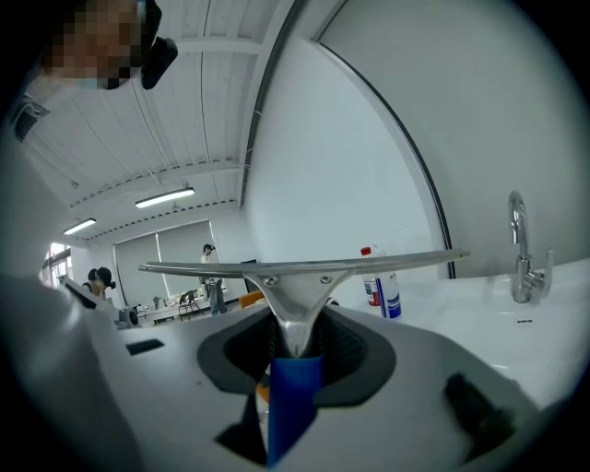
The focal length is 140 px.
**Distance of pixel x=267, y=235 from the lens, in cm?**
About 218.0 centimetres.

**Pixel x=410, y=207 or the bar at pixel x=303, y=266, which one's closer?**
The bar at pixel x=303, y=266.

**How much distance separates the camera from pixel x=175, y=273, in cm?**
About 11.2 centimetres.

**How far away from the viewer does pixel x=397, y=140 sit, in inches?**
About 15.2 inches.

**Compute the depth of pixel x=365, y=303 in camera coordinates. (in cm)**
About 43.8 centimetres.

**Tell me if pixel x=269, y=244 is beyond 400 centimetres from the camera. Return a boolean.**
False

